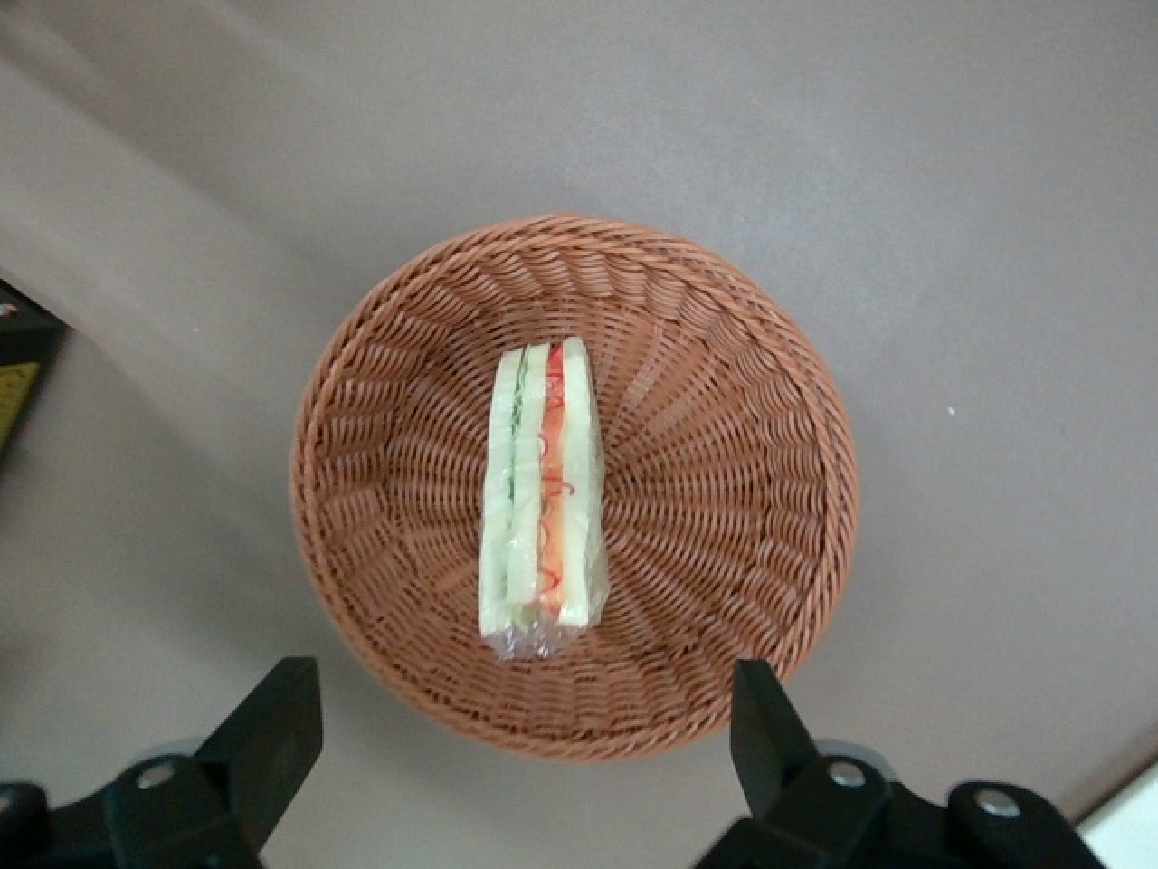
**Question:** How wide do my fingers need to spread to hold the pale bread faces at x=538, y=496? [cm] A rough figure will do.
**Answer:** About 5 cm across.

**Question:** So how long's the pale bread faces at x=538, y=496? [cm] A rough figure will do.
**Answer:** 16 cm, roughly.

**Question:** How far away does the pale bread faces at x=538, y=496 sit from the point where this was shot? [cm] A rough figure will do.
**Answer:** Depth: 32 cm.

